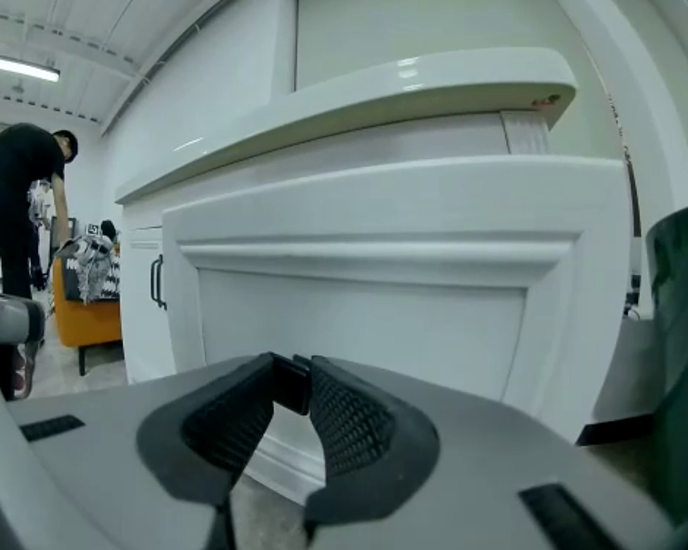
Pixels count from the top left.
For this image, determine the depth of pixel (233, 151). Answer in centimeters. Looks like 27.6 centimeters.
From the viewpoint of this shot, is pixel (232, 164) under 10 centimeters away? No
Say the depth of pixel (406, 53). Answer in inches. That's 30.3 inches.
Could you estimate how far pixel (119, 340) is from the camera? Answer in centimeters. Pixel (119, 340) sits about 72.5 centimeters away.
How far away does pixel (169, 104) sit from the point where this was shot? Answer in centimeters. Maybe 116.8 centimeters.
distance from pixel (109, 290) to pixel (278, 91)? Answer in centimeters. Looks like 127.3 centimeters.
